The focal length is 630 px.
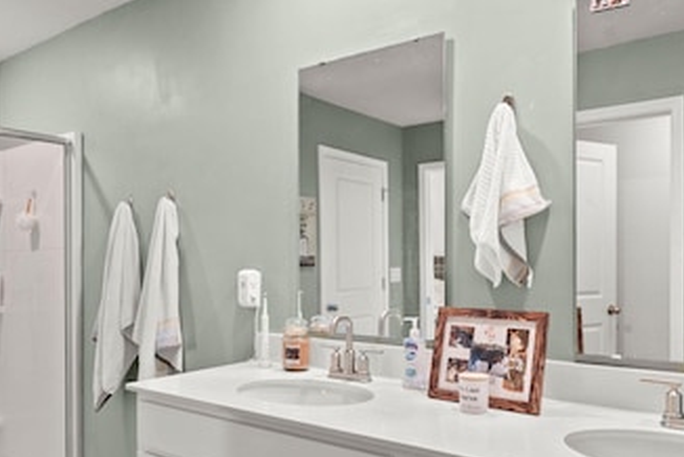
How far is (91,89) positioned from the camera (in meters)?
3.02

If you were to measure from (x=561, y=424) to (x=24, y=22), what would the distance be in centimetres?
300

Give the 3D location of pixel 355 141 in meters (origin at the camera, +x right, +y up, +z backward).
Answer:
(0.04, 0.28, -2.08)

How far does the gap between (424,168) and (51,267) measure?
1978 millimetres

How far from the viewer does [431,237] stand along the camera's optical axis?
6.18 feet

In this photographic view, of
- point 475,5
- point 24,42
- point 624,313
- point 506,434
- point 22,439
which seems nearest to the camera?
point 506,434

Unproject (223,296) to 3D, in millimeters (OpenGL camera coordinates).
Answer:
(-467, -270, -2421)

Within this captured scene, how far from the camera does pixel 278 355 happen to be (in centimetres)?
220

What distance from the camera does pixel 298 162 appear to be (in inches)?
86.4

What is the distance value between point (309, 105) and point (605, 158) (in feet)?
3.21

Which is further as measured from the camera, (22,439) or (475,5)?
(22,439)

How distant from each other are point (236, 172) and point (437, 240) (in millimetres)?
896

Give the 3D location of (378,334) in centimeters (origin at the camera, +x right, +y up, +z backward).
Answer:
(11, -34, -198)

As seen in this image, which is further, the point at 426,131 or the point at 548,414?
the point at 426,131

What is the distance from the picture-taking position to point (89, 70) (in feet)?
9.97

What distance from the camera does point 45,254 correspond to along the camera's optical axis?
9.59ft

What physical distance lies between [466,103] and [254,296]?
3.22ft

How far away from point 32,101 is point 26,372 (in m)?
1.49

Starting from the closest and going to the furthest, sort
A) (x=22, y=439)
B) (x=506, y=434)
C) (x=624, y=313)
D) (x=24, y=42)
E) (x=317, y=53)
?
(x=506, y=434) → (x=624, y=313) → (x=317, y=53) → (x=22, y=439) → (x=24, y=42)

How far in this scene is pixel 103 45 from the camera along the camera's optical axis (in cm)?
298

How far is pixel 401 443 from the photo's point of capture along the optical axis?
1263mm

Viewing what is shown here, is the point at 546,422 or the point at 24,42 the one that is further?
the point at 24,42

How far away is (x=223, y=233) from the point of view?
243 cm
